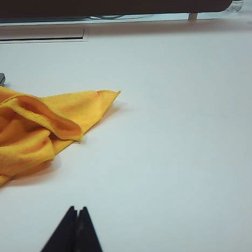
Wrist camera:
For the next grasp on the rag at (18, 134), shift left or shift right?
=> left
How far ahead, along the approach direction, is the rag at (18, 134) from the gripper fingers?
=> 0.172 m
